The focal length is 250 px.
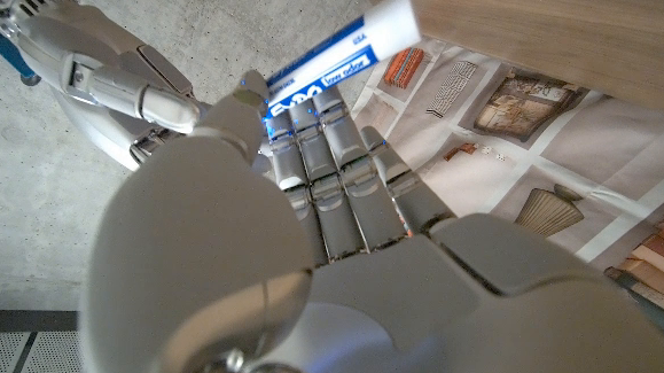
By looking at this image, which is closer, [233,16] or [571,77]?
[571,77]

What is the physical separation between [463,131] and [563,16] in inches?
10.48

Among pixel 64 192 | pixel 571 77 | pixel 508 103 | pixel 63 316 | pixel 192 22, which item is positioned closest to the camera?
pixel 571 77

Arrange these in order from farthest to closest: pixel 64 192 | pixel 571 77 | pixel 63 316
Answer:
pixel 63 316 → pixel 64 192 → pixel 571 77

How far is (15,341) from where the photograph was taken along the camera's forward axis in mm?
802

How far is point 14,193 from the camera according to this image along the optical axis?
66.1 centimetres

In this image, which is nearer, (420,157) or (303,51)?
(420,157)

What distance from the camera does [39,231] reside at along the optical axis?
73.7 cm

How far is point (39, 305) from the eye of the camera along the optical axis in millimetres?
865

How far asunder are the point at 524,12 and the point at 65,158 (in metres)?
1.086

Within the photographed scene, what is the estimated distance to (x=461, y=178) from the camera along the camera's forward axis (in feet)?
1.877

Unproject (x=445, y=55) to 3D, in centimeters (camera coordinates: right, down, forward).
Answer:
(29.6, -31.7, 70.8)

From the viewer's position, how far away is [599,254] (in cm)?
39.7

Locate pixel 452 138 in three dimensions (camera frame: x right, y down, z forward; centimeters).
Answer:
(27.9, -10.3, 62.6)

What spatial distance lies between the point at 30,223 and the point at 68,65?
3.275 ft

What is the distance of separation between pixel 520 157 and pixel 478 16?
24.8 cm

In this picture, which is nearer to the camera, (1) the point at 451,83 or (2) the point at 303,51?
(1) the point at 451,83

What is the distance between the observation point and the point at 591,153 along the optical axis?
1.429ft

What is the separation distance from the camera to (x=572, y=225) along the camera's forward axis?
0.427 metres

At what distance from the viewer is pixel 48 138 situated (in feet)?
2.085

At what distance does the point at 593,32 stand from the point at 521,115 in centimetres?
19.1

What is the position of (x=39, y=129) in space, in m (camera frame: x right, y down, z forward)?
(-0.770, -0.139, 0.618)

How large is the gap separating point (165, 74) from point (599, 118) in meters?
0.607
